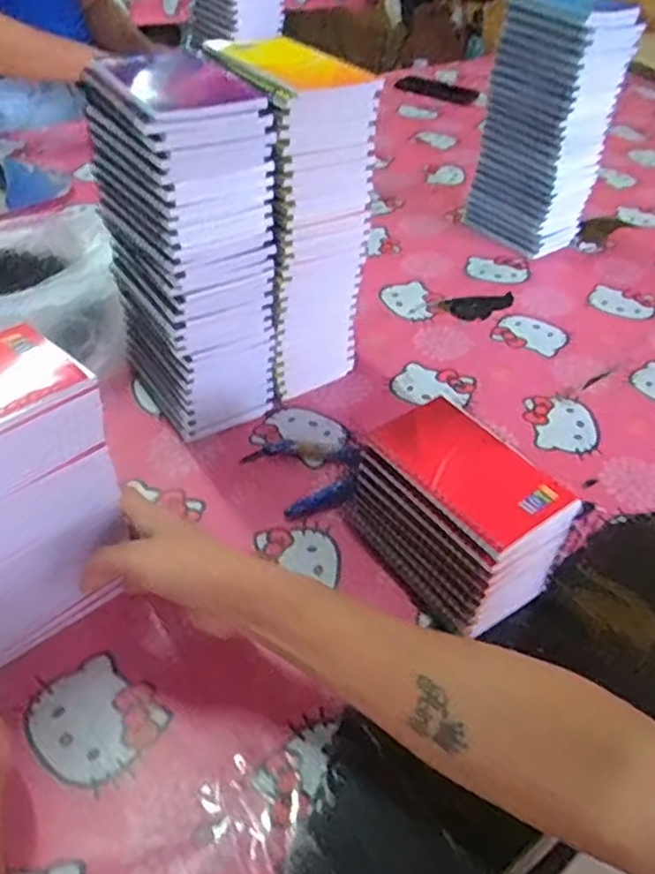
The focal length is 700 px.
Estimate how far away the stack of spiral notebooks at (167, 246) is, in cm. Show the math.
Edges: (171, 49), (228, 429)
Actual size ≈ 32.0 cm
Apparent size = √((228 − 171)² + (429 − 49)²) = 384 px
Depth = focal length × actual size / apparent size = 700 × 32.0 / 384 = 58.3 cm
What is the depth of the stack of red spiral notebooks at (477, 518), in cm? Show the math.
Edges: (360, 438), (548, 577)
Actual size ≈ 17.2 cm
Apparent size = √((548 − 360)² + (577 − 438)²) = 234 px
Depth = focal length × actual size / apparent size = 700 × 17.2 / 234 = 51.5 cm
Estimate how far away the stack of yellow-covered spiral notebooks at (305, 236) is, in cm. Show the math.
Edges: (277, 36), (349, 373)
Actual size ≈ 31.0 cm
Apparent size = √((349 − 277)² + (373 − 36)²) = 345 px
Depth = focal length × actual size / apparent size = 700 × 31.0 / 345 = 62.9 cm
